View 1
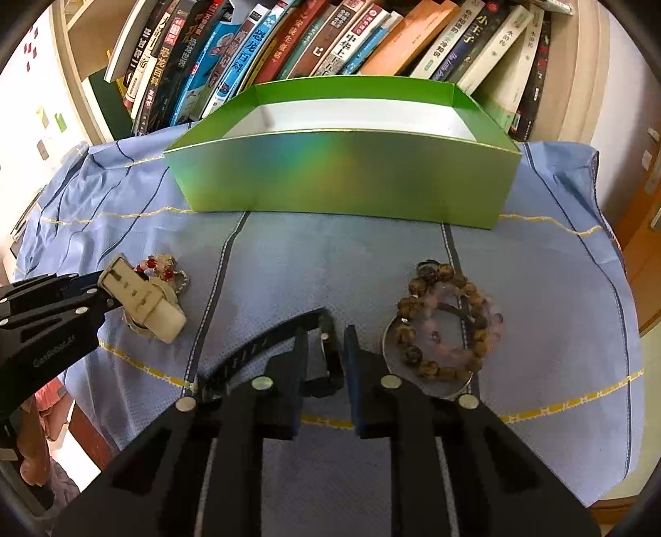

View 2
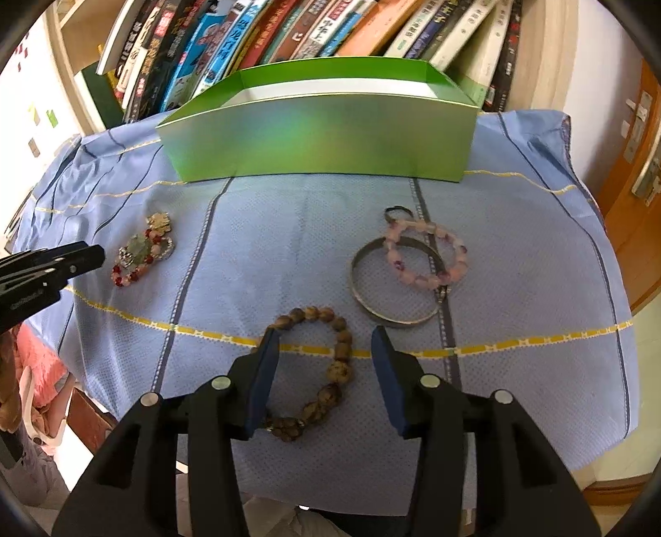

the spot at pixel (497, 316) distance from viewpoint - 12.5 cm.
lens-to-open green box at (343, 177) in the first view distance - 16.8 cm.
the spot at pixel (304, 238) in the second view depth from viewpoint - 17.1 cm.
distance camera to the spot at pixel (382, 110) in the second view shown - 15.2 cm.
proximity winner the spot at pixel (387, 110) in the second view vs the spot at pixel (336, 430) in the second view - The spot at pixel (336, 430) in the second view.
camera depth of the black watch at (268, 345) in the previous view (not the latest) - 13.9 cm.
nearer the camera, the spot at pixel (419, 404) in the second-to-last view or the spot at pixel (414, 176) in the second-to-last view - The spot at pixel (419, 404) in the second-to-last view.
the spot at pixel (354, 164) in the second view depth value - 19.5 cm.
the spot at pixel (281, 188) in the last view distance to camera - 20.3 cm.
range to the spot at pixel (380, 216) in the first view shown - 19.2 cm.
